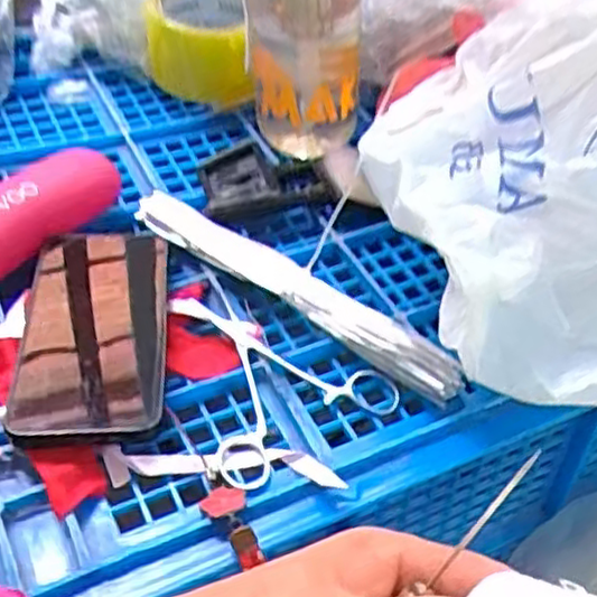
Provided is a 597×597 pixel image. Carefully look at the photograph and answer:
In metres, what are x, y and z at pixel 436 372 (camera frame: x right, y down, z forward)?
(0.076, 0.041, 0.428)

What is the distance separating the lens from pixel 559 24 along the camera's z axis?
454 millimetres

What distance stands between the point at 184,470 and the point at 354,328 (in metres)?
0.136

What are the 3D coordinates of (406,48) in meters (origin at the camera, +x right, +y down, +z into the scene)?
(0.079, -0.180, 0.589)

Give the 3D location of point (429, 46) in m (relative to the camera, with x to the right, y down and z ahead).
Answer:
(0.097, -0.182, 0.589)

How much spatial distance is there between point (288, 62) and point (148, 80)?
153 millimetres

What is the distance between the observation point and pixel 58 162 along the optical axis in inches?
22.36

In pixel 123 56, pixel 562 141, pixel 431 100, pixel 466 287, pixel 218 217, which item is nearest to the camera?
pixel 466 287

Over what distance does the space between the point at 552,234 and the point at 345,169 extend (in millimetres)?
197

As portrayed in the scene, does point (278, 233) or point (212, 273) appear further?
point (278, 233)

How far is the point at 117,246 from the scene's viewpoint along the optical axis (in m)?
0.520

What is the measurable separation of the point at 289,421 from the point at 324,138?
274 mm

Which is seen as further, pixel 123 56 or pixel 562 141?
pixel 123 56

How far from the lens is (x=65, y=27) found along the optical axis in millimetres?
677

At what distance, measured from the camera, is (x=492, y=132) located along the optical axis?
0.460m

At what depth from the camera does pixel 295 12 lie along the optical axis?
0.577 metres

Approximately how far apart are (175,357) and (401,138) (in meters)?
0.187

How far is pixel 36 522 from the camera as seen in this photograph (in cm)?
39.2

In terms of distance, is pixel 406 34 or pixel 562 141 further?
pixel 406 34

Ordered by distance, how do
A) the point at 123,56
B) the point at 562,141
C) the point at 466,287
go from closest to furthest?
the point at 466,287, the point at 562,141, the point at 123,56

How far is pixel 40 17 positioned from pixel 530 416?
515mm

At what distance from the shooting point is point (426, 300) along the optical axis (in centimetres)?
51.4

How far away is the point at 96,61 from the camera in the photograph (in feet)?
2.204
